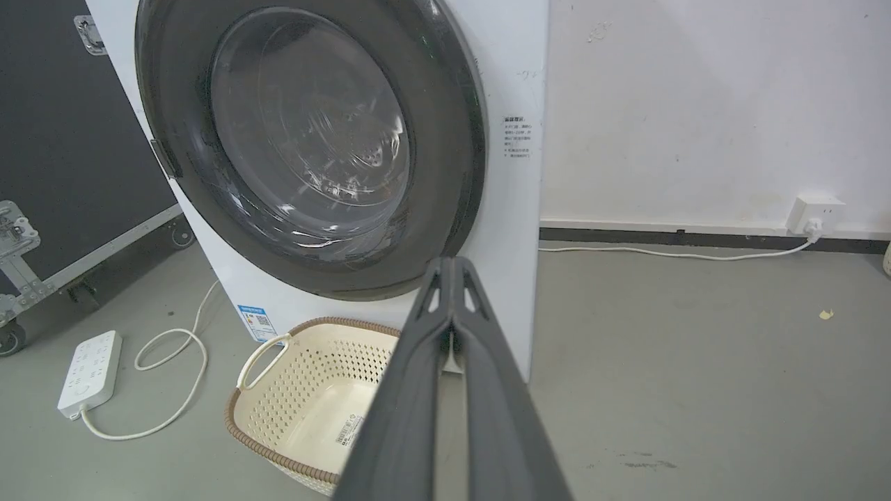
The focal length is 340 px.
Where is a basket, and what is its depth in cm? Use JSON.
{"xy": [295, 412], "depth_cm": 62.0}
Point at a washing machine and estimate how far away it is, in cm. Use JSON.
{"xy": [342, 113], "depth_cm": 46.2}
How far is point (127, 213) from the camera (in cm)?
103.1
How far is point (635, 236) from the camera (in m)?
0.97
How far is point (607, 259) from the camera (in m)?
0.95
